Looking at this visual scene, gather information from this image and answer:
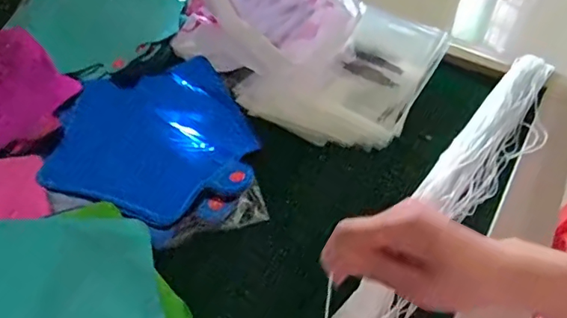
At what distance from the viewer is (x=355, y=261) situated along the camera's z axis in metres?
0.308

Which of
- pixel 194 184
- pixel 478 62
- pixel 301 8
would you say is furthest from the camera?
pixel 301 8

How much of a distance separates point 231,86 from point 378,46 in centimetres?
19.8

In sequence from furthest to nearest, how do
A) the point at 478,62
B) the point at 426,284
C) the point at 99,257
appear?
the point at 478,62 > the point at 99,257 > the point at 426,284

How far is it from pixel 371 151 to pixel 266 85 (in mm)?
152

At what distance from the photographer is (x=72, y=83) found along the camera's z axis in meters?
0.658

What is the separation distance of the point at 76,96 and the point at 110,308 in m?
0.304

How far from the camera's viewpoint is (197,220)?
51.6cm

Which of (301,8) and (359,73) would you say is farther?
(301,8)

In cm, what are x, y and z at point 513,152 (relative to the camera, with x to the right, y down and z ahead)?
(25.6, -0.7, 56.9)

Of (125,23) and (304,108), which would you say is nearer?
(304,108)

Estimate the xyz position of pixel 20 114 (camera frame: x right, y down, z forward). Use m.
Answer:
(-0.321, -0.054, 0.623)

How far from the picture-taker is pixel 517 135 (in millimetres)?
590

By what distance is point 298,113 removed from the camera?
0.598 metres

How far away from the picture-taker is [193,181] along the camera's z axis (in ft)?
1.779

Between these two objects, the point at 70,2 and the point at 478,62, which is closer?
the point at 478,62

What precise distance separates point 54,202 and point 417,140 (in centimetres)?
40.3

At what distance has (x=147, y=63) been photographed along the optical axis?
26.24 inches

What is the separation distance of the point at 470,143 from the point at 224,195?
11.05 inches

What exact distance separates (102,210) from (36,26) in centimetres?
45.1

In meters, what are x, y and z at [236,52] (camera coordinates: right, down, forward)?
(-0.059, -0.132, 0.633)

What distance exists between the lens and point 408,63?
0.646 metres

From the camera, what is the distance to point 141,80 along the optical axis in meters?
0.664
